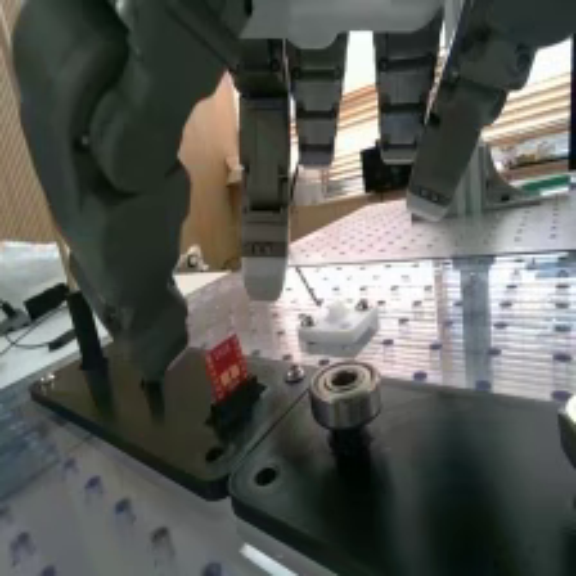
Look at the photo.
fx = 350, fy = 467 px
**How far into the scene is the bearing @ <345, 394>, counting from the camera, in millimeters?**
111 millimeters

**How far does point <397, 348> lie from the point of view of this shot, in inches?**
7.2 inches

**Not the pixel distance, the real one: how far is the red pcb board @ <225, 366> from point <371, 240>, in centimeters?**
32.0 centimeters

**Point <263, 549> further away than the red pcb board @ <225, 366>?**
No

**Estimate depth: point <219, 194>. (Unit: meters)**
3.434 meters

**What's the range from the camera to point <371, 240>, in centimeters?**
43.8 centimeters

